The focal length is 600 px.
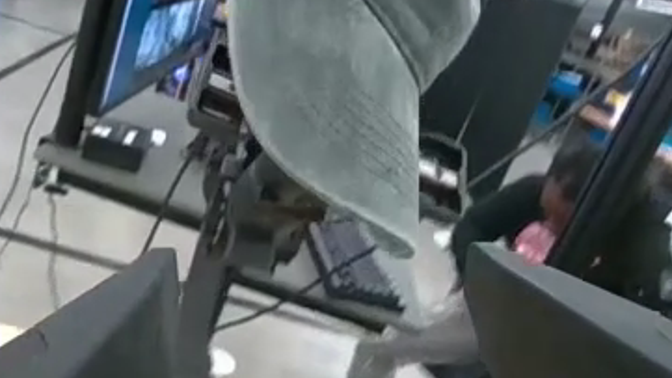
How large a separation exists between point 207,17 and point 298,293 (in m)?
0.717

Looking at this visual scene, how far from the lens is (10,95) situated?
12.031 ft

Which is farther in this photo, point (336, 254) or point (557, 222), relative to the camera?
point (557, 222)

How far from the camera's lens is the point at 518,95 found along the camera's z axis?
4.619m

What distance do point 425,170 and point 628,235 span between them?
142.5cm

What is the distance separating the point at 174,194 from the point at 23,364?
1.054 metres

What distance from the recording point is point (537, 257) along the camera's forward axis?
1.787 metres

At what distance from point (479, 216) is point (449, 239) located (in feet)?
0.424

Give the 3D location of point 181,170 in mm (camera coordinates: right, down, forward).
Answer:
(-308, -37, 1171)

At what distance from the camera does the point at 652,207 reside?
1640 millimetres

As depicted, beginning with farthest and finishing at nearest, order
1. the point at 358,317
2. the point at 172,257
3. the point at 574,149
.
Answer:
the point at 574,149, the point at 358,317, the point at 172,257

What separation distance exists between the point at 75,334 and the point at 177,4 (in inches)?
48.00

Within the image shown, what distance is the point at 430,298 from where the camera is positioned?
76.98 inches

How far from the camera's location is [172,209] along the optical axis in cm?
106.4

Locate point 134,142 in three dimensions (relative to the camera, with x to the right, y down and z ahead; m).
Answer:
(-0.380, -0.088, 1.100)

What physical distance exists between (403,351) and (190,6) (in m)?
1.133

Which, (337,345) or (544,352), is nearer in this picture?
(544,352)

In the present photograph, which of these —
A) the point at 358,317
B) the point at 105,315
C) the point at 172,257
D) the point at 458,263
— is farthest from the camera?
the point at 458,263

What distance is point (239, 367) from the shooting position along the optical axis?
2.181 metres

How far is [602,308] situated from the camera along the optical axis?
82mm

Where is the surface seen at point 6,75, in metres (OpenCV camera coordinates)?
(-2.312, -0.795, 3.943)

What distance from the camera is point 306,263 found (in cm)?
120.7
